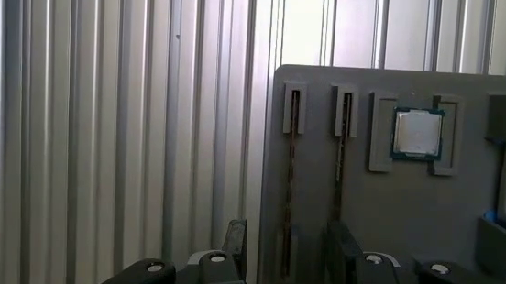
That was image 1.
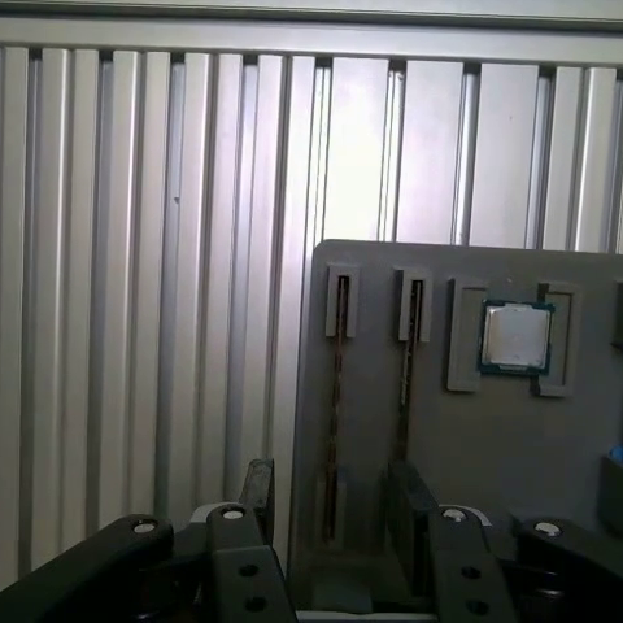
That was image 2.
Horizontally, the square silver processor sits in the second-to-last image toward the right.
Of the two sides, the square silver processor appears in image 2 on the right.
